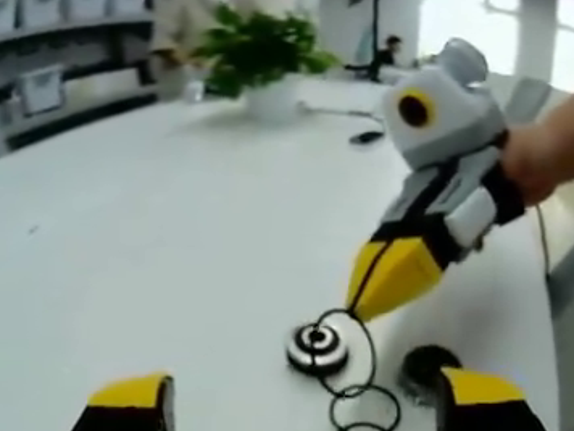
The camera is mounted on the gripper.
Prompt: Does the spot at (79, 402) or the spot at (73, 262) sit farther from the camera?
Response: The spot at (73, 262).

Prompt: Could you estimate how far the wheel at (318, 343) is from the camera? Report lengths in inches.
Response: Roughly 8.4 inches.

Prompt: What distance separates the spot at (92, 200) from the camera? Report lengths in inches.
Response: Roughly 17.6 inches.

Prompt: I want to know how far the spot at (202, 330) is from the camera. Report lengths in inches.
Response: Roughly 9.6 inches.

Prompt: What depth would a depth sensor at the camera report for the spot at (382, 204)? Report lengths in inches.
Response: Roughly 17.1 inches.

